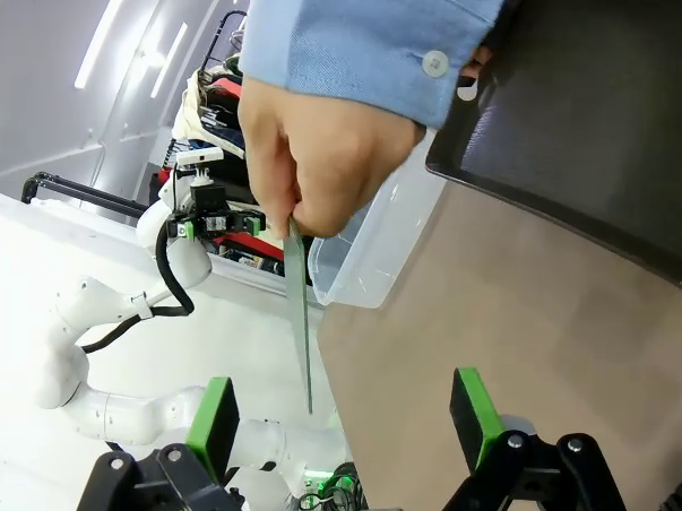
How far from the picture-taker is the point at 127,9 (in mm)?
2668

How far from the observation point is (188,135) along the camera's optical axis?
1724 millimetres

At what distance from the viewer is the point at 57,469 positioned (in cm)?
195.3

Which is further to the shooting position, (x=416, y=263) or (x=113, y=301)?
(x=113, y=301)

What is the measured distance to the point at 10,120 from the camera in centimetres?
174.3

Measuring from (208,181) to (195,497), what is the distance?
630mm

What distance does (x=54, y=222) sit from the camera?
1.679 m

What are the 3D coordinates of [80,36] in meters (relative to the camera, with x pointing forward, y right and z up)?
(2.153, -1.816, 1.550)

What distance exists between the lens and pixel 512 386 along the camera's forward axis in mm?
358

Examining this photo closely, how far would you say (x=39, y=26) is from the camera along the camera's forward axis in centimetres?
157.7

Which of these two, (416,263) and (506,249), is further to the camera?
(416,263)

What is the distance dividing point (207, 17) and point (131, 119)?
2.296 m

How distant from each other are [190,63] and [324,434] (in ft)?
20.770

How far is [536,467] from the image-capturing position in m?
0.085

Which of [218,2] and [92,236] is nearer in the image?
[92,236]

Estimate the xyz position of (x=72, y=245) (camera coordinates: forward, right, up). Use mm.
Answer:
(1583, -1220, 50)

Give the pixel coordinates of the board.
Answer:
[303,322]

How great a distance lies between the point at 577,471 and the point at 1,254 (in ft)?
7.281
